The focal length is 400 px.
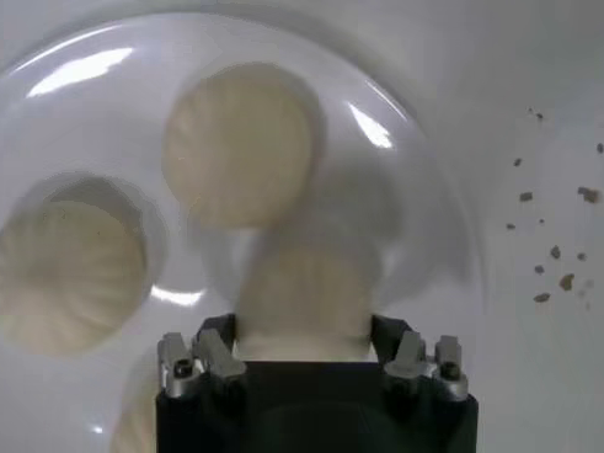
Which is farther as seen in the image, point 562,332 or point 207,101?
point 562,332

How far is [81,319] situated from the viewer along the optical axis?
0.193m

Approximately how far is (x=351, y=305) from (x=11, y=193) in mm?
199

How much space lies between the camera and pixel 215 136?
20.4 cm

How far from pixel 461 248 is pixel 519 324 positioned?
0.239 ft

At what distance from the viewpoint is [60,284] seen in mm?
188

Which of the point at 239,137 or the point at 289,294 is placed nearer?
the point at 239,137

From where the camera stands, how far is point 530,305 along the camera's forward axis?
0.847 feet

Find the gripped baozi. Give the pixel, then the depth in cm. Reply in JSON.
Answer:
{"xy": [304, 289], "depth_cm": 22.6}

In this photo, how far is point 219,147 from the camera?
0.670ft

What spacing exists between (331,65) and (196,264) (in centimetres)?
13.4

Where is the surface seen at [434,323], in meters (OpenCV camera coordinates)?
(0.079, 0.057, 0.242)

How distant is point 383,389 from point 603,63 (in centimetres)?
24.5

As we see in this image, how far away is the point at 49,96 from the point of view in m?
0.207

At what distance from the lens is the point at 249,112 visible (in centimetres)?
20.5

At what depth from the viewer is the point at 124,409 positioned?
0.762 ft

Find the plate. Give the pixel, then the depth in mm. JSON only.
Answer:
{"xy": [385, 185], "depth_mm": 233}

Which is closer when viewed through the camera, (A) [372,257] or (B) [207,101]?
(B) [207,101]

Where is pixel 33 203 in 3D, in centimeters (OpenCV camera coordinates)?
(-15.1, -1.3, 21.8)
